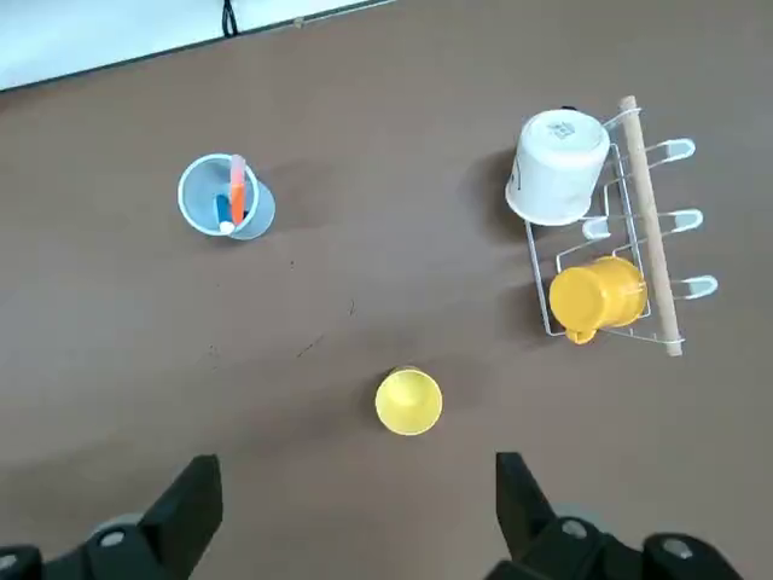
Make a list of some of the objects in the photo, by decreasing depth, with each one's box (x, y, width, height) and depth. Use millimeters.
white wire mug rack: [524, 97, 195, 259]; 599 mm
yellow cup: [376, 367, 66, 69]; 578 mm
light blue cup: [178, 153, 97, 87]; 537 mm
orange marker: [231, 155, 14, 71]; 501 mm
blue marker: [215, 195, 21, 39]; 498 mm
yellow cup: [550, 256, 97, 88]; 454 mm
white mug: [506, 109, 104, 117]; 444 mm

